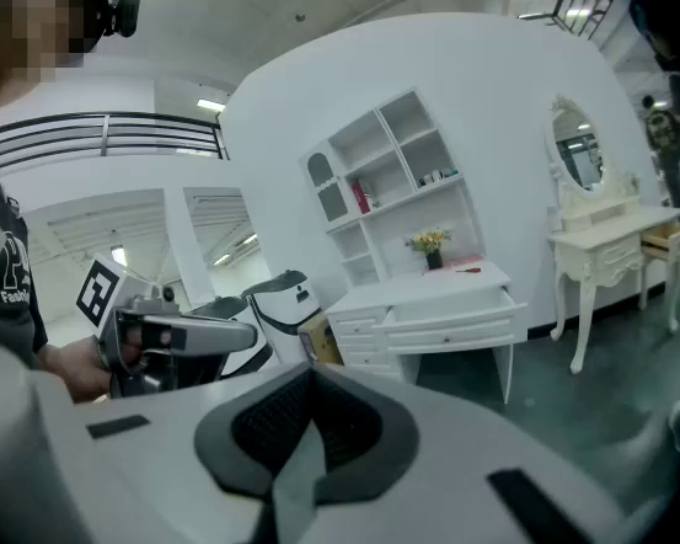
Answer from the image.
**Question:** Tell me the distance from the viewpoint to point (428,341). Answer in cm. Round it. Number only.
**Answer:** 68

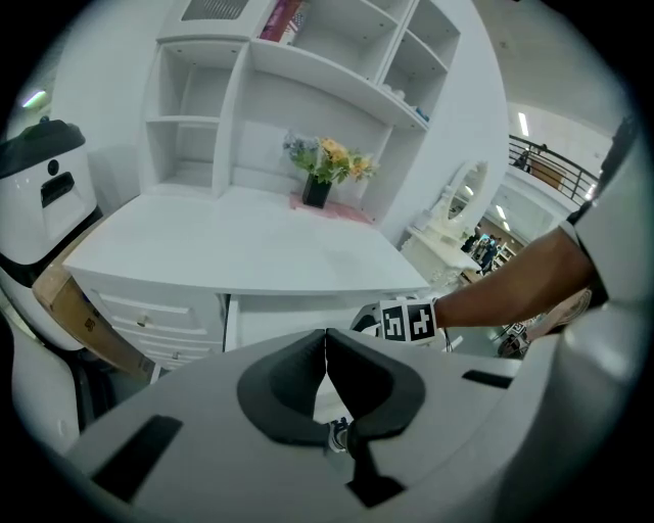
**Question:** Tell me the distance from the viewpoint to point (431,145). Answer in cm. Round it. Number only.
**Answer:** 74

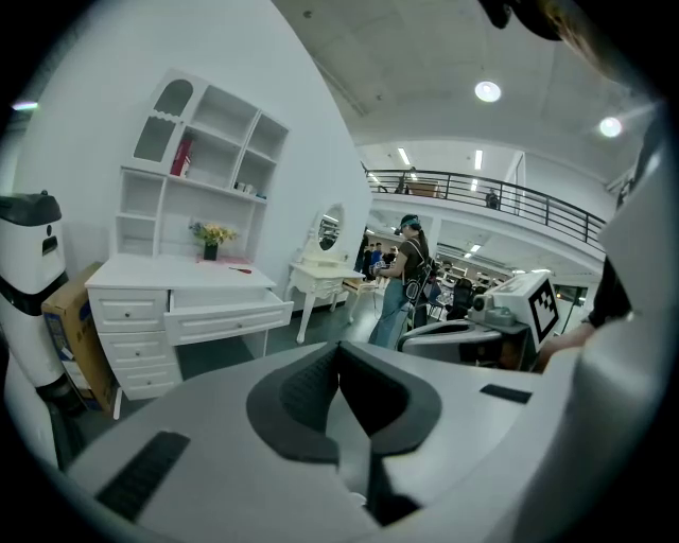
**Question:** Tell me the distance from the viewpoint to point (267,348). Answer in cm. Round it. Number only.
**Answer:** 136

